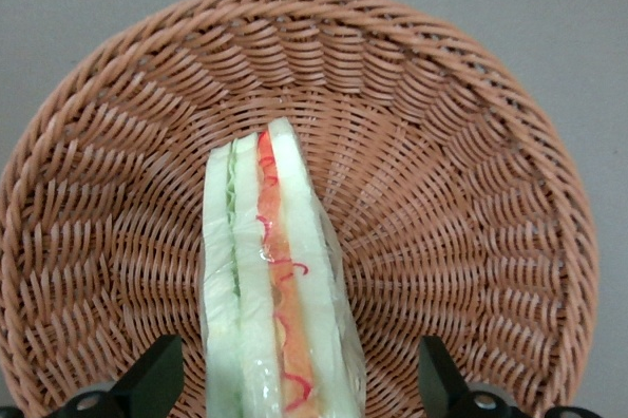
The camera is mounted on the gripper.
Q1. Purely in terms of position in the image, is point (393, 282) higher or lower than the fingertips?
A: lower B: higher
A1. B

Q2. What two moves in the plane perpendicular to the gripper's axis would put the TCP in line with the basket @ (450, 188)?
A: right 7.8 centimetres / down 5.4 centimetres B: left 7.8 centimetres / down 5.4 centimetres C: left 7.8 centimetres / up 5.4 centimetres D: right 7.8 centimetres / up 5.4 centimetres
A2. D

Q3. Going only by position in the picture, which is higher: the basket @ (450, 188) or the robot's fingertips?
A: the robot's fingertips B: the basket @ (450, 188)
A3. B

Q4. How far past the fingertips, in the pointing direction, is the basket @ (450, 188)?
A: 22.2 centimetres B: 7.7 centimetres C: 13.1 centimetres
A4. B

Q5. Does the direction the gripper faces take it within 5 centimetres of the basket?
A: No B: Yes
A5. A

